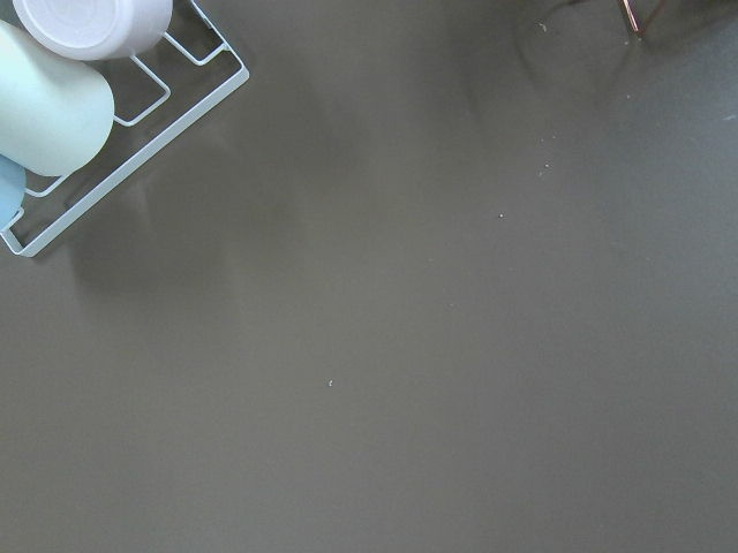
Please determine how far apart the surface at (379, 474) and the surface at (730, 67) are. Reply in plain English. Roughly 38.3 centimetres.
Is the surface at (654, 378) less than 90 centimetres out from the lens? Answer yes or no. yes
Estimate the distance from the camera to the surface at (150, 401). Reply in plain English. Approximately 39.8 centimetres.
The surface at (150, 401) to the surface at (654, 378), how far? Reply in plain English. I'd say 35.8 centimetres.
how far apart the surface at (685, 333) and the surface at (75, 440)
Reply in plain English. About 44.5 centimetres apart.
